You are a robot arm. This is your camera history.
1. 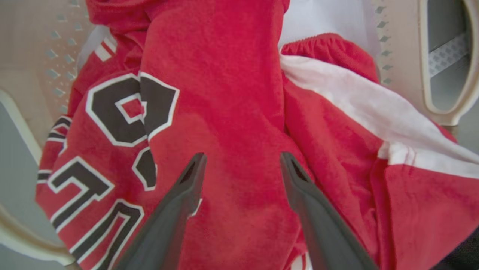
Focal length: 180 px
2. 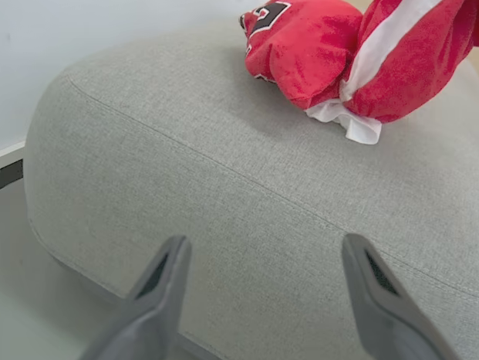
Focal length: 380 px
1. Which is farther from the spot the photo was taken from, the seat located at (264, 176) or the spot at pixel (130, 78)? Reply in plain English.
Looks like the spot at pixel (130, 78).
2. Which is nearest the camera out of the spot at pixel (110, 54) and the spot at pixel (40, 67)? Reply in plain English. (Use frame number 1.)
Should be the spot at pixel (40, 67).
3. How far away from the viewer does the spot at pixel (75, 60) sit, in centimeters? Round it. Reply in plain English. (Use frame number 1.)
The depth is 15 cm.
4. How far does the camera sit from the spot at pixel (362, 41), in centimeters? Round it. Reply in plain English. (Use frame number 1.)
17 cm, roughly.
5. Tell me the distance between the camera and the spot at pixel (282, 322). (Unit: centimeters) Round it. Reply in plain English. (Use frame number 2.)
I'd say 35 cm.
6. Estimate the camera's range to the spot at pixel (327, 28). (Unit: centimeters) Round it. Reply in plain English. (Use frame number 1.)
Looks like 18 cm.
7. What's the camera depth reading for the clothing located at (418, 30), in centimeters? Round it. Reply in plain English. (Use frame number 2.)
The camera is 32 cm from the clothing located at (418, 30).
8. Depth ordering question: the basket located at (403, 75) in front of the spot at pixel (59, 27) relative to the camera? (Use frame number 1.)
No
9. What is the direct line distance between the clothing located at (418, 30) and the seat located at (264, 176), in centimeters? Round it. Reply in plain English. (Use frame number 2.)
About 18 cm, straight-line.
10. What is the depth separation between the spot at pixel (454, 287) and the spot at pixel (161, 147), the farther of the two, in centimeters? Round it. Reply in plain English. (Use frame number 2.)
About 6 cm.
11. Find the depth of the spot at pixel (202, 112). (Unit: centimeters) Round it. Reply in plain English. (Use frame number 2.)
38 cm.
